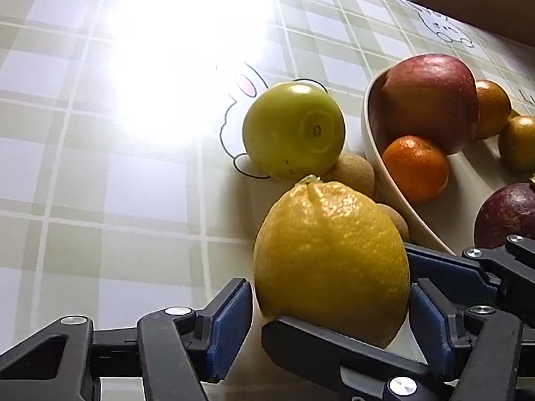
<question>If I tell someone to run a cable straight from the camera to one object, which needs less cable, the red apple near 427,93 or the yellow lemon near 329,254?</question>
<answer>the yellow lemon</answer>
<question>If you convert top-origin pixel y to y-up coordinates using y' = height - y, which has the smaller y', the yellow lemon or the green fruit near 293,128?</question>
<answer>the yellow lemon</answer>
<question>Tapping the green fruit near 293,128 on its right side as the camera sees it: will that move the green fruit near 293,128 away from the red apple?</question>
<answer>yes</answer>
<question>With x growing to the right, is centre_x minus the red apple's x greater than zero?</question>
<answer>no</answer>
